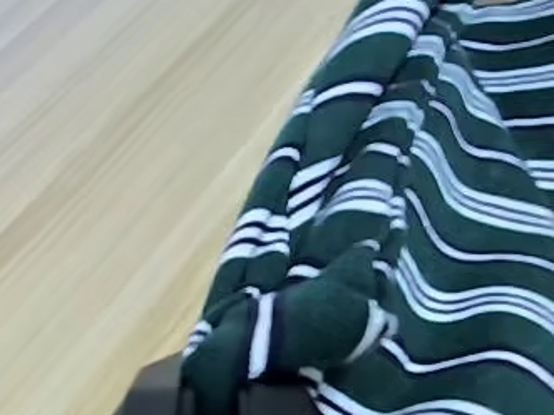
Determine whether the point at (372, 362) is positioned at a distance of less than 0.06 m from the camera.
Answer:
No
Tell me the distance between the camera and the point at (487, 117).
Answer:
Around 0.220 m
Is the point at (323, 310) or the point at (19, 210) the nearer one?
Answer:
The point at (323, 310)
